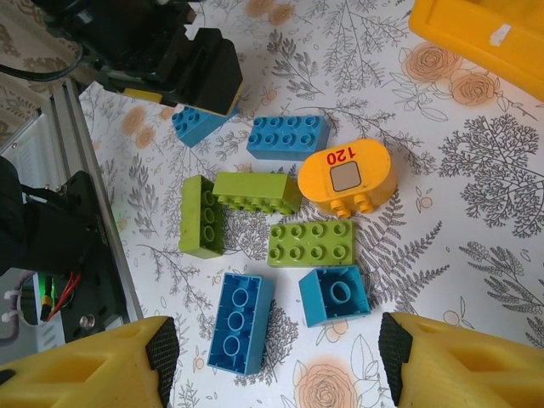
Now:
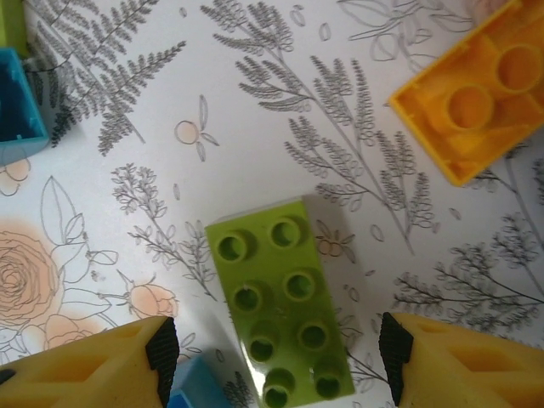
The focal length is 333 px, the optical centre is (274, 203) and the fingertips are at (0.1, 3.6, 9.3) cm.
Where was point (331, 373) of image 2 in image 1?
out of view
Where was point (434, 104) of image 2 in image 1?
out of view
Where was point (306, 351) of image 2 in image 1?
out of view
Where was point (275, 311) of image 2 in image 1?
out of view
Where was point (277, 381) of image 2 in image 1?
out of view
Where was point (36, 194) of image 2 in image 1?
[349, 343]
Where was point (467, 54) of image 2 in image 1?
out of view
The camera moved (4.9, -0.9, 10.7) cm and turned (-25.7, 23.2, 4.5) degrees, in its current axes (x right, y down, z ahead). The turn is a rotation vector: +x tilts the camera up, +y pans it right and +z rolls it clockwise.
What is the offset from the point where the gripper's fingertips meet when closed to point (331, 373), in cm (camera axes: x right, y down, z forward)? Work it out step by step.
In image 1: out of view, so can't triangulate
Depth by eye ≈ 9.8 cm
Right of the camera = (x − centre x) × depth / focal length = (331 − 274) × 9.8 / 333 = 1.7 cm
Down from the camera = (y − centre y) × depth / focal length = (373 − 203) × 9.8 / 333 = 5.0 cm
Offset = (right, down, depth) − fingertips = (1.7, 5.0, 9.8) − (0.1, 3.6, 9.3) = (1.6, 1.4, 0.5) cm
Between the fingers? maybe
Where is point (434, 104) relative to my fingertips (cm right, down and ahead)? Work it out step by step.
In image 1: out of view, so can't triangulate
Depth by eye ≈ 9.1 cm
Right of the camera = (x − centre x) × depth / focal length = (434 − 274) × 9.1 / 333 = 4.4 cm
Down from the camera = (y − centre y) × depth / focal length = (104 − 203) × 9.1 / 333 = -2.7 cm
Offset = (right, down, depth) − fingertips = (4.4, -2.7, 9.1) − (0.1, 3.6, 9.3) = (4.3, -6.3, -0.2) cm
Between the fingers? no
